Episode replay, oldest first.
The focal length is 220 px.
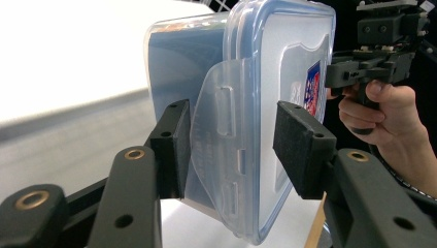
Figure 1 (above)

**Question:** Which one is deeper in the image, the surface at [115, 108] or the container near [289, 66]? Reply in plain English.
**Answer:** The surface at [115, 108] is deeper.

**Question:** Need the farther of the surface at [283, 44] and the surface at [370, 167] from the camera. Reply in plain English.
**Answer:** The surface at [283, 44] sits farther back.

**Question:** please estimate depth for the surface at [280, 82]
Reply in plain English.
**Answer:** Roughly 15.3 centimetres from the viewpoint.

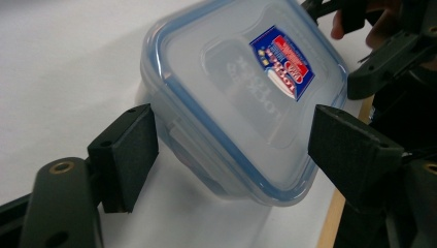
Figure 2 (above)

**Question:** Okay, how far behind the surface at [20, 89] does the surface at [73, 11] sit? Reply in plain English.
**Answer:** About 2.8 centimetres further away.

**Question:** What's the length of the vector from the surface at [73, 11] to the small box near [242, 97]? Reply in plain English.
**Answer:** The distance is about 11.6 centimetres.

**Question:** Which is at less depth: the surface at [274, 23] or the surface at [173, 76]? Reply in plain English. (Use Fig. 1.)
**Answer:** It looks like the surface at [274, 23] is nearer.

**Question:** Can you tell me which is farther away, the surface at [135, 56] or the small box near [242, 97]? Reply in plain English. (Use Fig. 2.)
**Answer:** That's the surface at [135, 56].

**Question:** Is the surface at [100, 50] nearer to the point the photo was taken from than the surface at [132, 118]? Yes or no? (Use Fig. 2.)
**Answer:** No.

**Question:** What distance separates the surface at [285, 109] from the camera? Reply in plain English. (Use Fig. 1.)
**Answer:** Estimated at 10.3 centimetres.

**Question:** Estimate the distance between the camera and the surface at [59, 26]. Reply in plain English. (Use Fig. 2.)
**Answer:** Approximately 12.2 centimetres.

